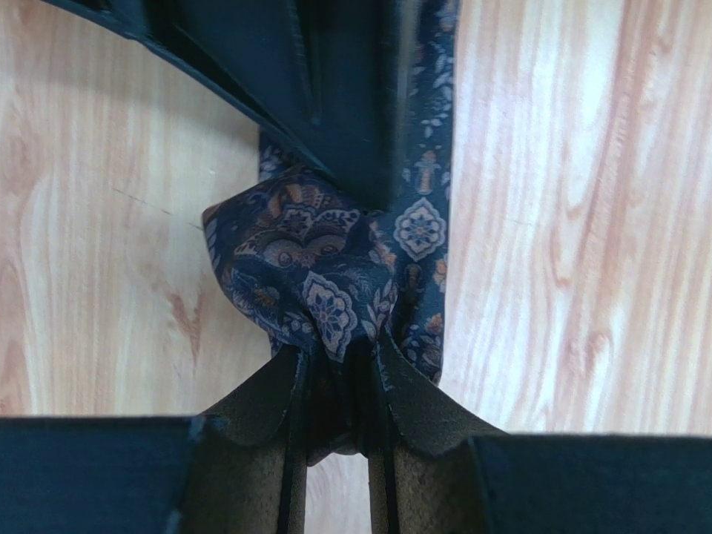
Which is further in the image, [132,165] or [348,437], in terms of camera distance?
[132,165]

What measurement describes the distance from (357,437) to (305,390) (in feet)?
0.118

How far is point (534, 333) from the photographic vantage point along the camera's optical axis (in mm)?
174

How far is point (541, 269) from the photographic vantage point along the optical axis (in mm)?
170

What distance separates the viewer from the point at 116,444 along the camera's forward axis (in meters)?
0.033

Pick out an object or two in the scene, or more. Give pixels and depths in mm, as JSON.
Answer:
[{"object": "small roll", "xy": [308, 256], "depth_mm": 131}]

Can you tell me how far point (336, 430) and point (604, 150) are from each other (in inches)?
5.08

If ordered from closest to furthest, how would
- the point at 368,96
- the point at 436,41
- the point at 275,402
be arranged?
the point at 275,402, the point at 368,96, the point at 436,41

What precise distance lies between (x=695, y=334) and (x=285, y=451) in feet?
0.576

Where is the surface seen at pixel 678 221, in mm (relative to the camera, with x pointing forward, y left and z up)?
(171, -113, 16)

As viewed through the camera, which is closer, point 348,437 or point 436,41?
point 348,437

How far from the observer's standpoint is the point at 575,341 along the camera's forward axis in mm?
175

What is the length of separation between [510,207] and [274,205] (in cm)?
8.1

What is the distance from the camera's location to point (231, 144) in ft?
0.520

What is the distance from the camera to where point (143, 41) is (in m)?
0.110

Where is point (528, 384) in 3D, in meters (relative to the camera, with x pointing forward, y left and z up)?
(0.176, -0.063, -0.043)

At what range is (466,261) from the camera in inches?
6.64

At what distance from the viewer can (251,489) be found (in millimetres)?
51
